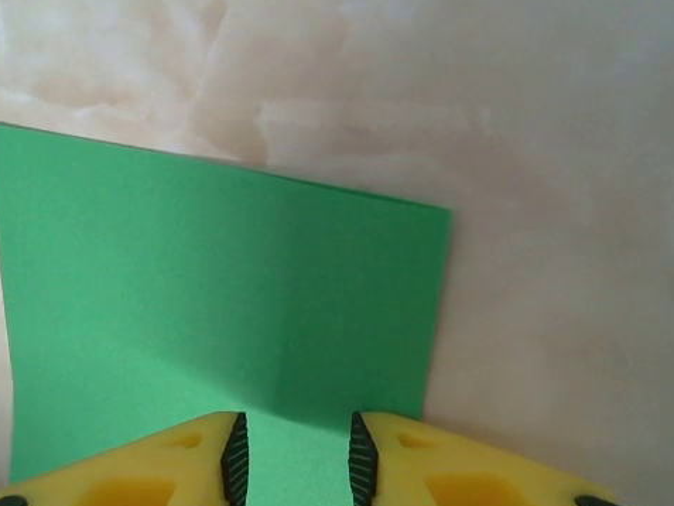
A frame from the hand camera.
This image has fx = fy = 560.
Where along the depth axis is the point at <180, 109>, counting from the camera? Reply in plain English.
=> Roughly 3.5 inches.
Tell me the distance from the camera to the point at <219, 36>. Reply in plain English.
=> I'd estimate 3.3 inches.
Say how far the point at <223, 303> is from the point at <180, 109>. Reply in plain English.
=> 1.3 inches or so.
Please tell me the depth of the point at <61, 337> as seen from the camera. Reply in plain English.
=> It's 4.6 inches away.
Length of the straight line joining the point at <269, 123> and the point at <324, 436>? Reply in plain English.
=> I'd say 2.1 inches.
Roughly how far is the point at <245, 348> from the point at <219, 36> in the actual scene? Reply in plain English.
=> Looks like 2.1 inches.
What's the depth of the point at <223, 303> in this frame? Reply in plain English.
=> It's 3.8 inches away.
